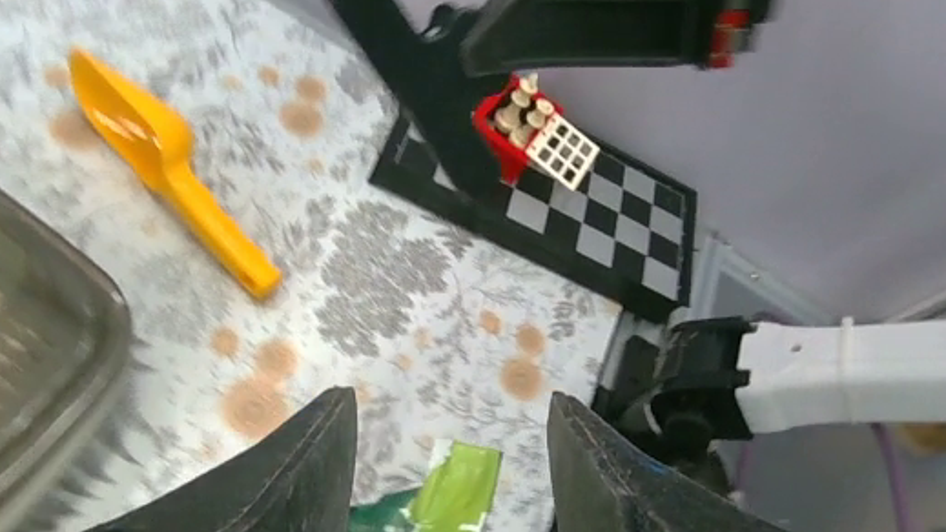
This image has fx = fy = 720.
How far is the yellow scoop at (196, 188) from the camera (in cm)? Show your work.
Real size ≈ 22.7 cm
Endpoints: (73, 50), (279, 282)
Size in the image = sqrt((279 - 73)^2 + (282 - 50)^2) = 310 px
Distance = focal length * real size / size in the image = 720 * 22.7 / 310 = 52.7 cm
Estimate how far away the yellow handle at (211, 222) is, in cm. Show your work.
Real size ≈ 11.7 cm
Endpoints: (166, 170), (271, 291)
Size in the image = sqrt((271 - 166)^2 + (291 - 170)^2) = 160 px
Distance = focal length * real size / size in the image = 720 * 11.7 / 160 = 52.6 cm
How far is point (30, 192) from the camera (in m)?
0.514
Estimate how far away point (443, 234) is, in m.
0.645
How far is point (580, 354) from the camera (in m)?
0.641
